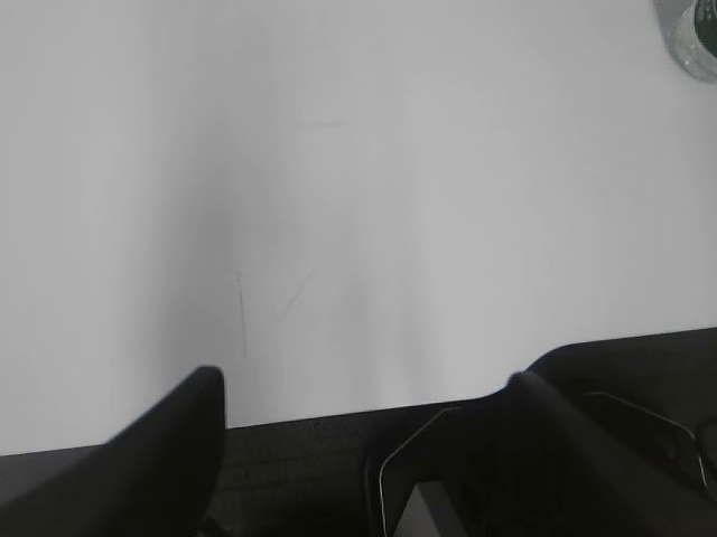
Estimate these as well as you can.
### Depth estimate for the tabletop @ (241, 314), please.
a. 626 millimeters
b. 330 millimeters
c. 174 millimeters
b.

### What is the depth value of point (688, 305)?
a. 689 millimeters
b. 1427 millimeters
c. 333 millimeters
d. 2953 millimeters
c.

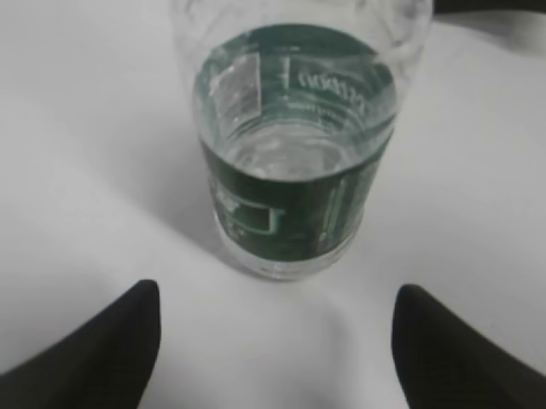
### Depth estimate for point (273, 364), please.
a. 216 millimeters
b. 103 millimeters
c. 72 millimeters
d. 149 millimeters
d.

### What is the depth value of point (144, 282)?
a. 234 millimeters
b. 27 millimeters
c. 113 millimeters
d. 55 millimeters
c.

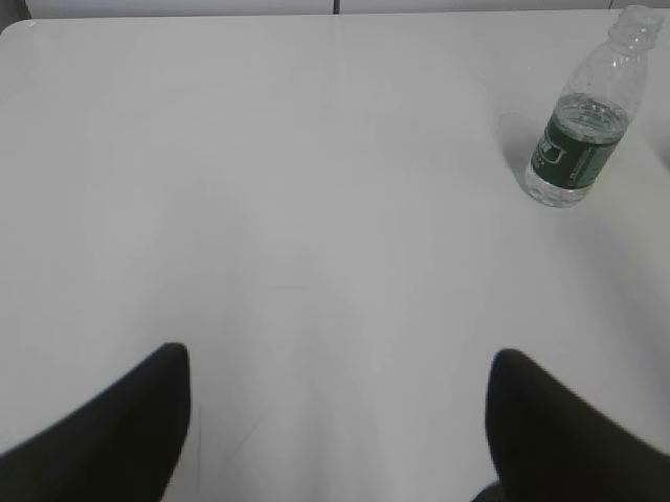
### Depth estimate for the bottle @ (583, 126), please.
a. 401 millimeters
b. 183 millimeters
a.

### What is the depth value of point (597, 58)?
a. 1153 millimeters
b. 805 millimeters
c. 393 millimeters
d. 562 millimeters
c.

